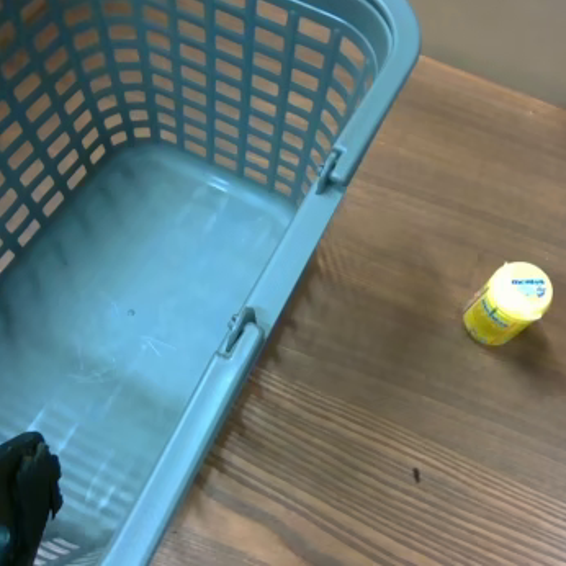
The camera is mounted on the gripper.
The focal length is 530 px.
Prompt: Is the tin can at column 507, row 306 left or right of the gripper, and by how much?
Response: 168 millimeters to the right

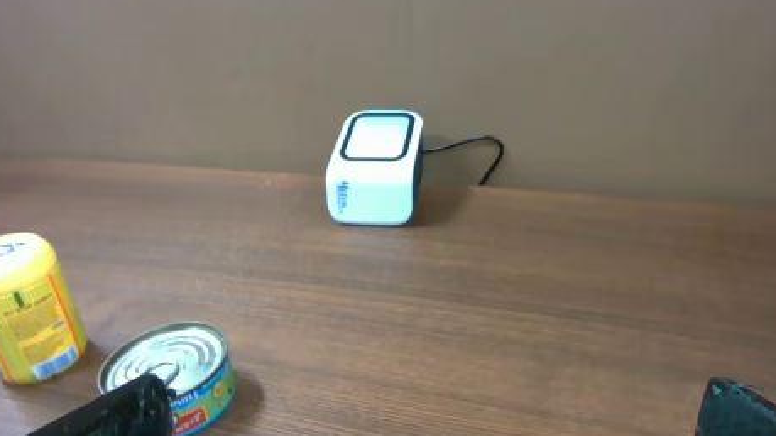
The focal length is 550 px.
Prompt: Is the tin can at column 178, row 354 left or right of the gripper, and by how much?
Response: 161 millimeters to the left

